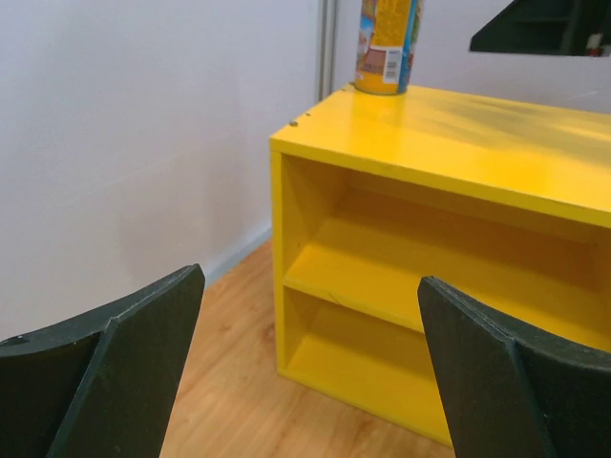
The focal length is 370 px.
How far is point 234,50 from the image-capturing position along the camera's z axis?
1.864 feet

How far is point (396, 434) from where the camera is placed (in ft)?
1.509

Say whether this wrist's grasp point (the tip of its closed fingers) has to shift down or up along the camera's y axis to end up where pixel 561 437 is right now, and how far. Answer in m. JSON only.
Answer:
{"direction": "down", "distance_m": 0.018}

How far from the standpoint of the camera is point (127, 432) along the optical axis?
0.301 ft

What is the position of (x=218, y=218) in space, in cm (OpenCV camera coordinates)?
(-16.8, -2.4, 67.1)

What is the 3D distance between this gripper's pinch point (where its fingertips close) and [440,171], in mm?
173

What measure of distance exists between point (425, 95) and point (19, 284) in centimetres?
51.7

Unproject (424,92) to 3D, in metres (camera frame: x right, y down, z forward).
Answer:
(0.137, -0.170, 0.450)

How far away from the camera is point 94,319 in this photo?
90mm

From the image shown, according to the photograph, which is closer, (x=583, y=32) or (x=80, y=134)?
(x=583, y=32)

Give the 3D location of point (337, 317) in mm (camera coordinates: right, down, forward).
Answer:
(41, 135, 592)

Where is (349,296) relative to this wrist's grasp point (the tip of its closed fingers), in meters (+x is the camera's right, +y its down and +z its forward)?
(0.041, 0.048, 0.240)

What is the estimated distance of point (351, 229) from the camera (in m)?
0.484

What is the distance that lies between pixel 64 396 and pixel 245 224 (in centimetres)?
68.6

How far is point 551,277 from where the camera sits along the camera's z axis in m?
0.420

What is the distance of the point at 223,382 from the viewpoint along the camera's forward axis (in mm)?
510

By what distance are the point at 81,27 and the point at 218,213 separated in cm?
34.2

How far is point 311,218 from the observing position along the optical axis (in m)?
0.442

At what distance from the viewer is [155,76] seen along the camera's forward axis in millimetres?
471

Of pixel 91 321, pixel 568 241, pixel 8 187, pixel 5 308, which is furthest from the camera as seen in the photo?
pixel 568 241

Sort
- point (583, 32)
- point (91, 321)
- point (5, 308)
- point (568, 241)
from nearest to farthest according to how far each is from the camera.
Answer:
point (91, 321) → point (583, 32) → point (5, 308) → point (568, 241)

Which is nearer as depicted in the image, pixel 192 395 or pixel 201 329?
pixel 192 395

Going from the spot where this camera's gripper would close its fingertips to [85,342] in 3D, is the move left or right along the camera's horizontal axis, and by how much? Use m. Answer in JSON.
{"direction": "left", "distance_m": 0.045}

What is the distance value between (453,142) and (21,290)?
0.489 metres

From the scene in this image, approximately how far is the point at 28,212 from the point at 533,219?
60.3 cm

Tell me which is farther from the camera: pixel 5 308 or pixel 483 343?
pixel 5 308
